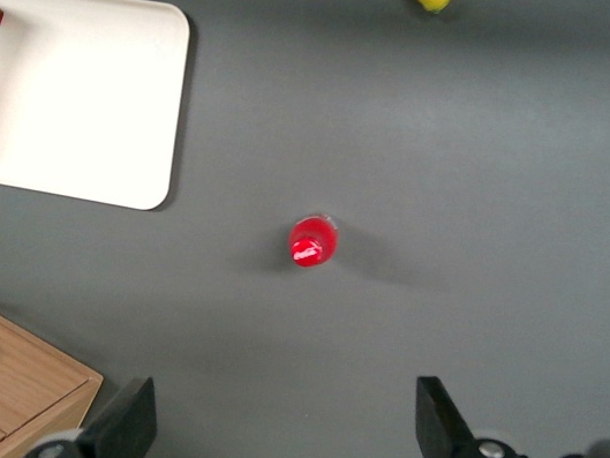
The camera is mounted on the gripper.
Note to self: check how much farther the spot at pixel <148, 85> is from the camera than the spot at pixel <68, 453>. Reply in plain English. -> Roughly 48.9 centimeters.
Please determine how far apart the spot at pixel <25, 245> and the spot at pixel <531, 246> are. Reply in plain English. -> Approximately 68.2 centimeters.
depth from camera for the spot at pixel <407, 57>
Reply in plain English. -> About 55.9 centimeters from the camera.
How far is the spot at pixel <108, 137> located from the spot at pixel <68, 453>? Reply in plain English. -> Roughly 56.8 centimeters in a straight line.
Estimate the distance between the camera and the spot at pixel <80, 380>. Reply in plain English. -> Around 59.5 centimeters.
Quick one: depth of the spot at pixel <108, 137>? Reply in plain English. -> Around 59.6 centimeters.
